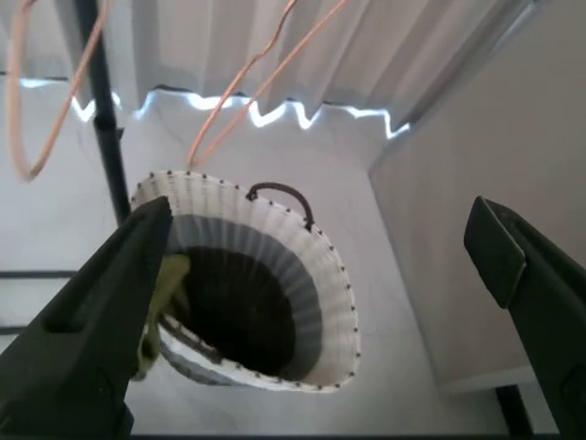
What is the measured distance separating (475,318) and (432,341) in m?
0.183

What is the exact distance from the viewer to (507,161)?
99.3 cm

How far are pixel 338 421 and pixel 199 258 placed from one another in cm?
58.3

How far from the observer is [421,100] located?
5.104 ft

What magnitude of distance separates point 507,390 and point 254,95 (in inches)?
49.86

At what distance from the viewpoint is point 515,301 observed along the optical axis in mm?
162

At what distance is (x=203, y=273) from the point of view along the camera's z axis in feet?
3.428

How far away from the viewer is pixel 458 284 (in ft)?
3.692

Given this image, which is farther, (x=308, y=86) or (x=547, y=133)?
(x=308, y=86)

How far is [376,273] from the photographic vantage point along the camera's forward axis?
1309 millimetres

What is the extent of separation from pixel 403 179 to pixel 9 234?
47.11 inches

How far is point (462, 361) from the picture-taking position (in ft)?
3.635

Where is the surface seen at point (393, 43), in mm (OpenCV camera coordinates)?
(345, -605, 1347)

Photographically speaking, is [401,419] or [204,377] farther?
[401,419]

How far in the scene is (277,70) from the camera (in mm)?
1192

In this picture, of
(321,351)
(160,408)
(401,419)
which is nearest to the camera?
(321,351)

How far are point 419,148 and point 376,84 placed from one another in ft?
1.230

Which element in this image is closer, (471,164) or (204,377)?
(204,377)

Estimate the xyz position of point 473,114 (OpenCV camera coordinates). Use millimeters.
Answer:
(500, -293, 1092)

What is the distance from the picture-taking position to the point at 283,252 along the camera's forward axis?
91.8 centimetres

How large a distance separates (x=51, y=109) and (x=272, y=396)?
1.111 meters

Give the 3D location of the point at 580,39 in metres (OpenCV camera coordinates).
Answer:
(0.616, -0.386, 0.837)

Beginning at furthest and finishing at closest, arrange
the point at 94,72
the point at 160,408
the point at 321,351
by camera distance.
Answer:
the point at 160,408, the point at 321,351, the point at 94,72
